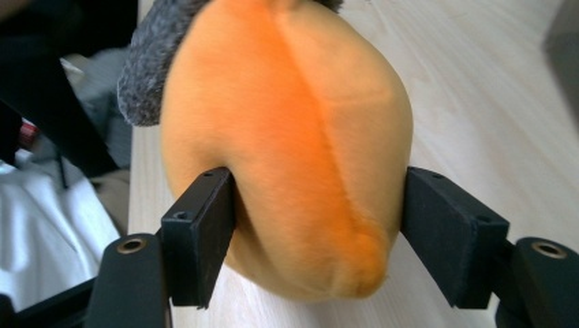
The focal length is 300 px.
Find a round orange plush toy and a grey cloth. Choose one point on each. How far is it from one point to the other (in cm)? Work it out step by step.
Round orange plush toy: pixel (286, 111), depth: about 10.0 cm
Grey cloth: pixel (161, 30), depth: about 12.2 cm
Difference in the image plane: about 6.4 cm
Depth difference = 12.2 - 10.0 = 2.2 cm
Straight-line distance = sqrt(difference in the image plane^2 + depth difference^2) = sqrt(6.4^2 + 2.2^2) = 6.8 cm
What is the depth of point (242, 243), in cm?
9.4
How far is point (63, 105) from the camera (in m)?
0.400
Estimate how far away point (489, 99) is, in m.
0.229
